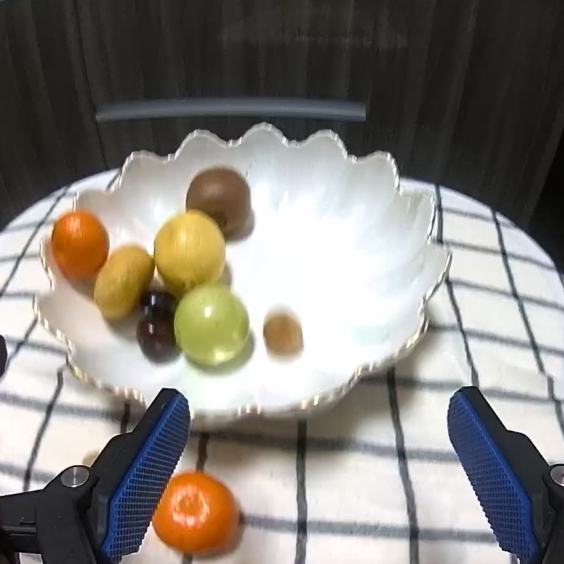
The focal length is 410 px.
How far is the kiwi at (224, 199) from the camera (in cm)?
35.1
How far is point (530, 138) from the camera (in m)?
0.738
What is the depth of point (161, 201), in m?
0.346
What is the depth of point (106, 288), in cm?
23.7
